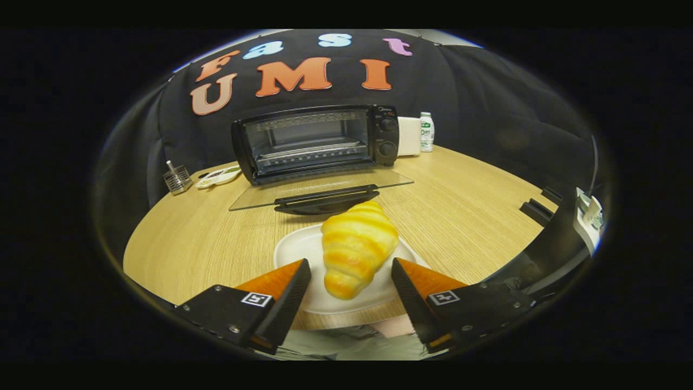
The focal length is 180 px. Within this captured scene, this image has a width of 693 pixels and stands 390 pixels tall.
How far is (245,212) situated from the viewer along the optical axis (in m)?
0.282

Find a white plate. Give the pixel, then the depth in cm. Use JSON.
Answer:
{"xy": [295, 251], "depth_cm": 18.8}

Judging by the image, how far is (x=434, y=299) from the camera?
0.221 ft

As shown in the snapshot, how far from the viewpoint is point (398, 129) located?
1.210 ft

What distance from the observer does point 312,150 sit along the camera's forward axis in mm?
409

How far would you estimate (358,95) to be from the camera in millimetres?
743

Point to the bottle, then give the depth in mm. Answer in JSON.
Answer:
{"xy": [427, 130], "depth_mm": 558}

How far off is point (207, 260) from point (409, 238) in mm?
280

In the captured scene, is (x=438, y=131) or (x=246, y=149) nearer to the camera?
(x=246, y=149)

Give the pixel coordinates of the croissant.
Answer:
[357,248]

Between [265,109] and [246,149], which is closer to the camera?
[246,149]

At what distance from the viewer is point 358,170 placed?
1.394 ft

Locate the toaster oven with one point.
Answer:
(316, 140)

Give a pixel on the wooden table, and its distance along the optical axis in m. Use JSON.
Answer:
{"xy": [466, 211], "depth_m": 0.253}

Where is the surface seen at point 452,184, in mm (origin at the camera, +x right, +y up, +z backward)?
(225, 45, -343)

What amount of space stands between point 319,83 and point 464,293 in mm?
956

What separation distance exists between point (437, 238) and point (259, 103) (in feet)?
3.072

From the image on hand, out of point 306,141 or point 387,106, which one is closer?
point 387,106

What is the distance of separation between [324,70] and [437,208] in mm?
867

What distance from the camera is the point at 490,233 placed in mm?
200

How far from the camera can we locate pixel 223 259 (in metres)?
0.179

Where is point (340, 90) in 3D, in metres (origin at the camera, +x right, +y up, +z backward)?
(-0.047, 0.635, -0.708)
